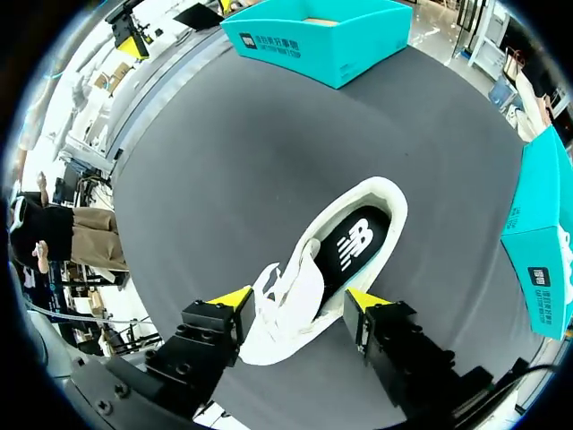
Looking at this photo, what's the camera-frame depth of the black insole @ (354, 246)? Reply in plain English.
The depth of the black insole @ (354, 246) is 20.4 centimetres.
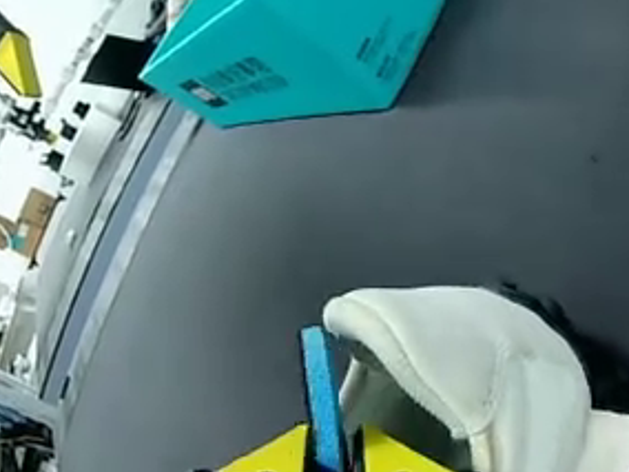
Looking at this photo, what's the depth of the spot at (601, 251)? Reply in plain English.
The depth of the spot at (601, 251) is 17.9 centimetres.
